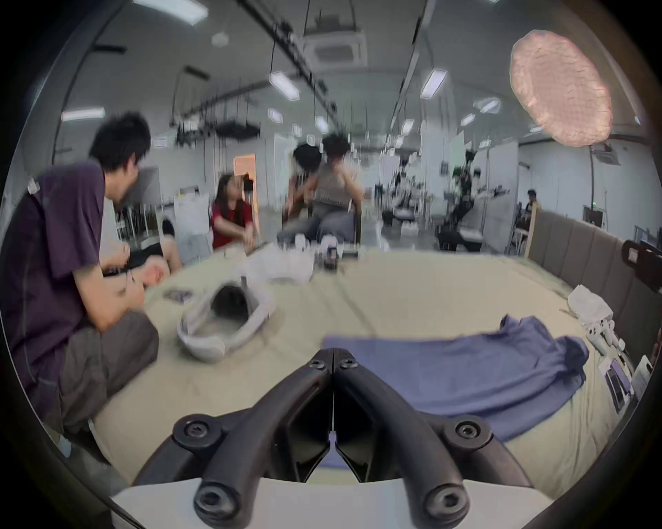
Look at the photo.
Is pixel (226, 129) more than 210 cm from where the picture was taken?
yes

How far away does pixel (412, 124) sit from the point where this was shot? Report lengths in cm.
approximately 531.2 cm

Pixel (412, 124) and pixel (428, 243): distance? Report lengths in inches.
approximately 209.7 in

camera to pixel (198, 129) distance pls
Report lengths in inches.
approximately 187.7 in

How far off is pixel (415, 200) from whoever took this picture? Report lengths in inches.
approximately 154.5 in

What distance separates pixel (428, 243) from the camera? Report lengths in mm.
approximately 2870 mm

